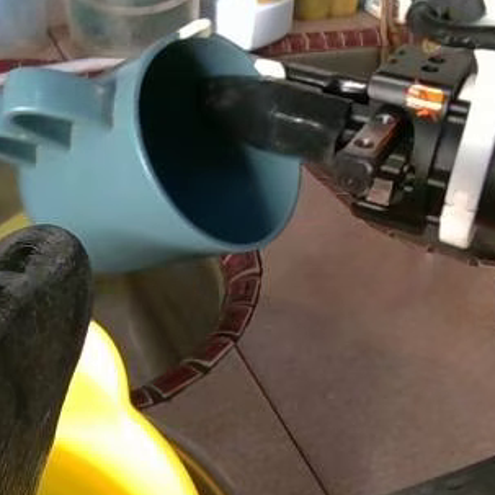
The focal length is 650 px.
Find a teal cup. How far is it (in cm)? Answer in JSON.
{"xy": [120, 154], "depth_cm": 19.5}
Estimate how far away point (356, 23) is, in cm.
65.5
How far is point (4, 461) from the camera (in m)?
0.07
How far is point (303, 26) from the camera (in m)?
0.63
